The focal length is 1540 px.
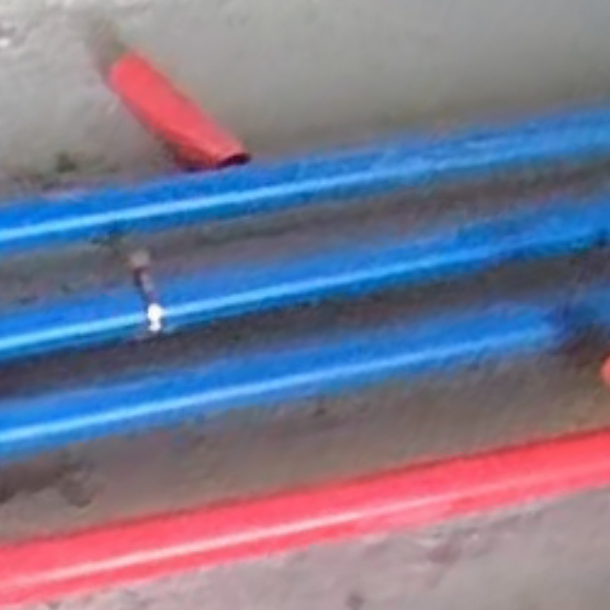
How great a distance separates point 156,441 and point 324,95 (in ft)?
0.909

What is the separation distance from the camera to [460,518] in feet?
1.702

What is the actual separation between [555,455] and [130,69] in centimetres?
26.4

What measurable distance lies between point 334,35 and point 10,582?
364mm

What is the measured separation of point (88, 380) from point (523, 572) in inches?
6.52

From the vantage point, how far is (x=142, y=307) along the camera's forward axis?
0.564 metres

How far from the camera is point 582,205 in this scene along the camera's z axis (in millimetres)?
625

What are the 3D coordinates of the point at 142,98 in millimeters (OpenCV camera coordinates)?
(-70, -89, 666)

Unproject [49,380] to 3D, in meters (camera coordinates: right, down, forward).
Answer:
(-0.090, 0.027, 0.546)

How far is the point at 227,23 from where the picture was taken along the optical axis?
0.743 metres

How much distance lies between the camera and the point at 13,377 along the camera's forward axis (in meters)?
0.545

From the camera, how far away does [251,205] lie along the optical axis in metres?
0.618

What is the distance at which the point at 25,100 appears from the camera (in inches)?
26.69

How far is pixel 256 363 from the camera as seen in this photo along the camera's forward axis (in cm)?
55.7

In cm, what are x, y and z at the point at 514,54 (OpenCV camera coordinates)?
(10.4, -12.4, 76.3)

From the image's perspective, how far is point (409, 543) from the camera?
517 millimetres

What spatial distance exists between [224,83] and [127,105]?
0.093m

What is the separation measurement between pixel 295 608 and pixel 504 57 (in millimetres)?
357
